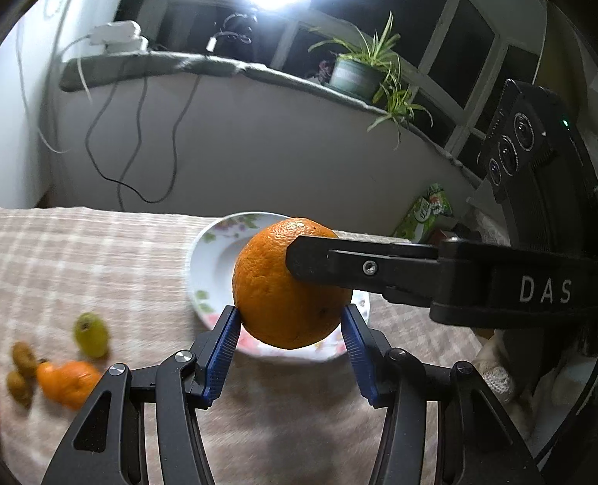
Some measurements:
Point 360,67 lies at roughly 48cm from the camera.
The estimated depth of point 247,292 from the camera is 11cm.
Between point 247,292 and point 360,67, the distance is 63cm.
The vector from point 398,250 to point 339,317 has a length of 6cm.
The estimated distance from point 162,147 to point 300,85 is 33cm.
